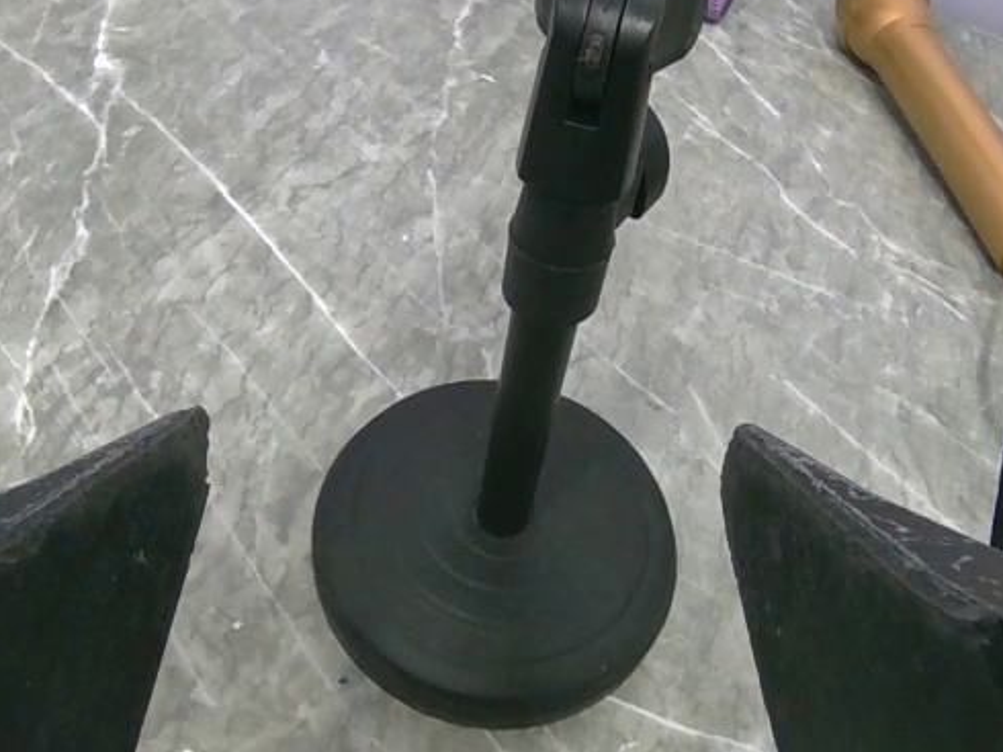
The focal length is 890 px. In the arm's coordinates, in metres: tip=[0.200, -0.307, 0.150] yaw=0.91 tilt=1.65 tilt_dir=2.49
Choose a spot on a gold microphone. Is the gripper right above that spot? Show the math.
Gold microphone: at (889, 35)
Where the gripper would land: (418, 729)
Error right in the picture ~ 0.230 m
Error up in the picture ~ 0.361 m
Picture right, in the arm's axes = (cos(yaw), sin(yaw)) = (cos(0.91), sin(0.91)) = (0.614, 0.790)
Picture up, in the arm's axes = (-sin(yaw), cos(yaw)) = (-0.790, 0.614)
Move = error right * picture right + error up * picture up = 0.230 * (0.614, 0.790) + 0.361 * (-0.790, 0.614) = (-0.144, 0.403) m
Target = tip + move = (0.200, -0.307) + (-0.144, 0.403) = (0.056, 0.096) m
Distance to move = sqrt((-0.144)**2 + 0.403**2) = 0.428 m
Lined up (within 0.02 m)? 0.428 >= 0.02, so no
